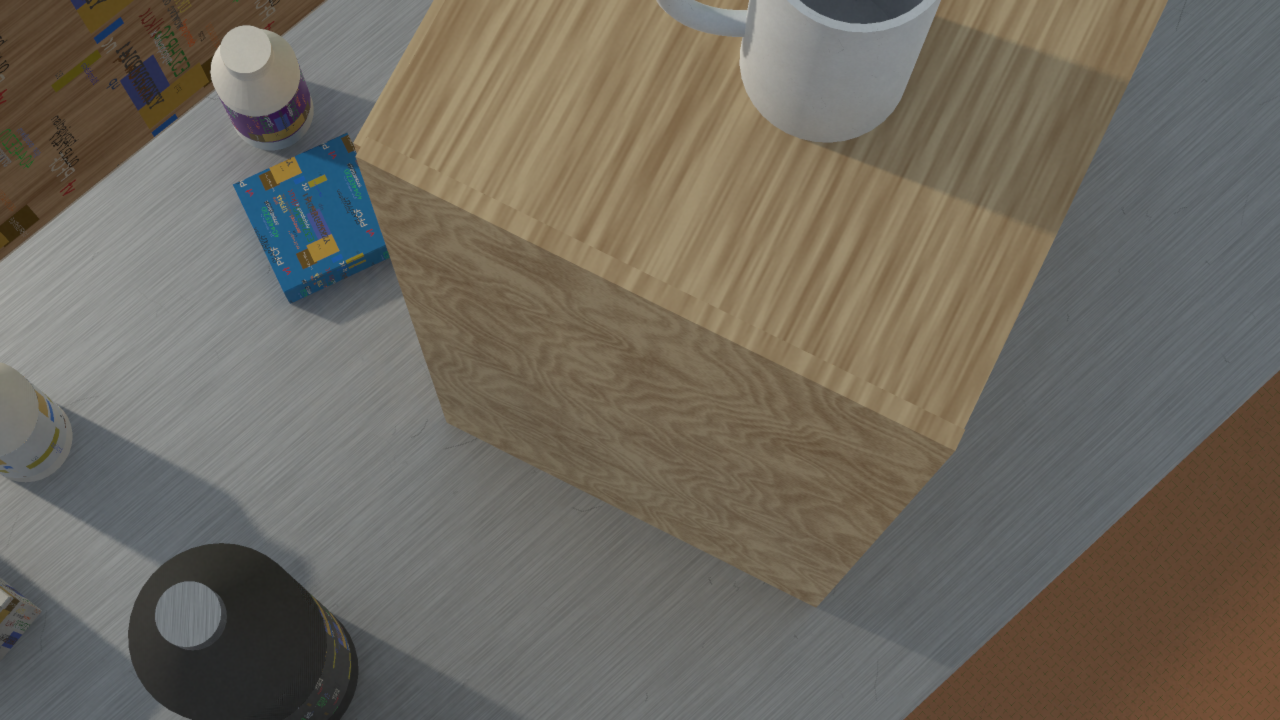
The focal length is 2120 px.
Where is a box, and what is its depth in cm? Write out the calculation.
Position in the image: (314, 218)
Edges: (290, 159), (345, 277)
Size in the image = sqrt((345 - 290)^2 + (277 - 159)^2) = 130 px
True size ≈ 8.2 cm
Depth = focal length * true size / size in the image = 2120 * 8.2 / 130 = 133.7 cm
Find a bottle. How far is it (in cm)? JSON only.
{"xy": [239, 640], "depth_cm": 100.1}
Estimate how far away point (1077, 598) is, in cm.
223.2
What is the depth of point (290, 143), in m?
1.344
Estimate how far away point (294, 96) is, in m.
1.290
